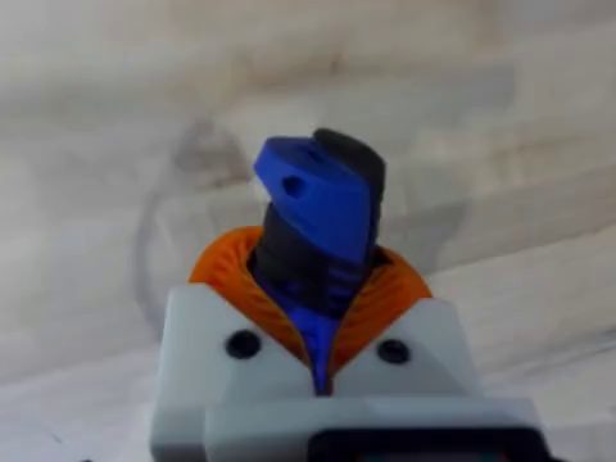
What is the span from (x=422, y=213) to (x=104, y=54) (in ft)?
0.760

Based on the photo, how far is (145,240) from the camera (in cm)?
31.1

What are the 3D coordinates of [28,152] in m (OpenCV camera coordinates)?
(-0.174, -0.049, 0.294)

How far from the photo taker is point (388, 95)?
0.313m

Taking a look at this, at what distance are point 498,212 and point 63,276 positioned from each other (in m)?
0.301

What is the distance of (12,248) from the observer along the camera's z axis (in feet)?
0.993

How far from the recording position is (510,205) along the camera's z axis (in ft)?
1.104

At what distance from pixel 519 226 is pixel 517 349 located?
94mm

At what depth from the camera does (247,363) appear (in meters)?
0.137

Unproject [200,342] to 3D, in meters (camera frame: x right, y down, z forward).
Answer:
(-0.033, 0.034, 0.146)

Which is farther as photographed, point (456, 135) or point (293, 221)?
point (456, 135)

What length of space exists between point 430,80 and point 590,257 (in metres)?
0.181

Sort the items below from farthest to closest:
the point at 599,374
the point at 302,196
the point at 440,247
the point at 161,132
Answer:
the point at 599,374 → the point at 440,247 → the point at 161,132 → the point at 302,196

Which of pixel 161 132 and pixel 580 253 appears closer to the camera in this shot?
pixel 161 132

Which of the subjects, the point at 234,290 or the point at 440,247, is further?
the point at 440,247

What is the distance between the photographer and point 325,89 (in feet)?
1.010

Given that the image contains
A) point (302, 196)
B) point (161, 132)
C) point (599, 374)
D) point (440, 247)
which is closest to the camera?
point (302, 196)

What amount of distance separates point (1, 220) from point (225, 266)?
204mm

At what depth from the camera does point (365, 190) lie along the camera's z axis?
0.167 metres

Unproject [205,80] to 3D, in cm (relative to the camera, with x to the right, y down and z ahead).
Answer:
(-6.5, -9.6, 29.9)

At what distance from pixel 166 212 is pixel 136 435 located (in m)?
0.157

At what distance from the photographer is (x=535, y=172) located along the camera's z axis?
1.099 feet

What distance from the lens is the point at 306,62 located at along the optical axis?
303 mm
